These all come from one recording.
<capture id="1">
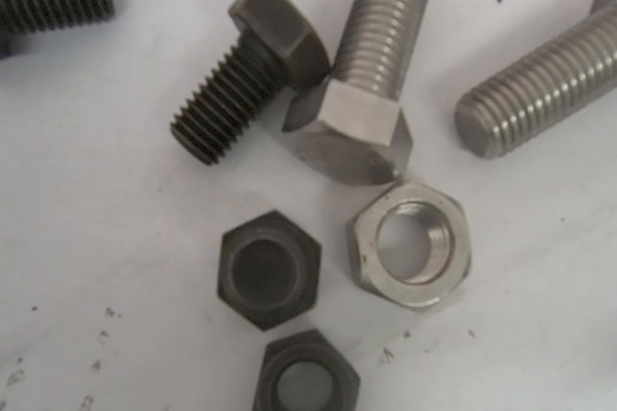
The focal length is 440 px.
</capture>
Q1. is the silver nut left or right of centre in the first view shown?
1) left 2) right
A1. 2)

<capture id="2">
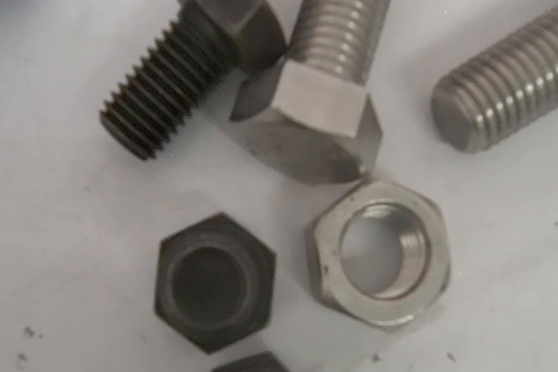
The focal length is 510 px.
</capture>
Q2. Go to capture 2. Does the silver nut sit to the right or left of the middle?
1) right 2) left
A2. 1)

